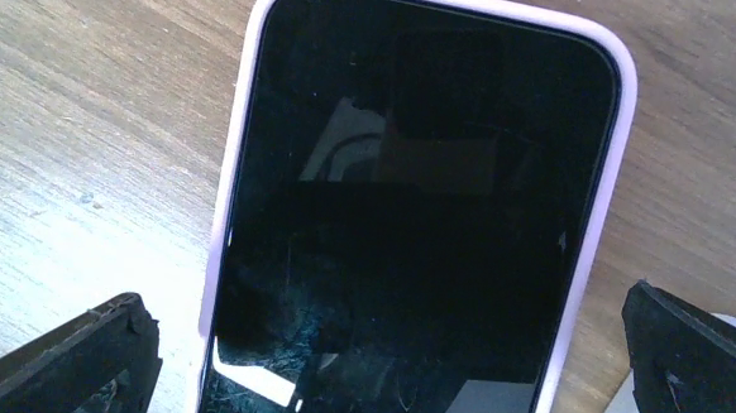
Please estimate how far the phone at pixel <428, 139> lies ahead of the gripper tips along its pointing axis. 1.4 cm from the fingertips.
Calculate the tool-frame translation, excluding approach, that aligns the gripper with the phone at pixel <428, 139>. Go 0.7 cm to the right and 3.1 cm up.
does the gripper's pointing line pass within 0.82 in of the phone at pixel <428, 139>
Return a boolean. False
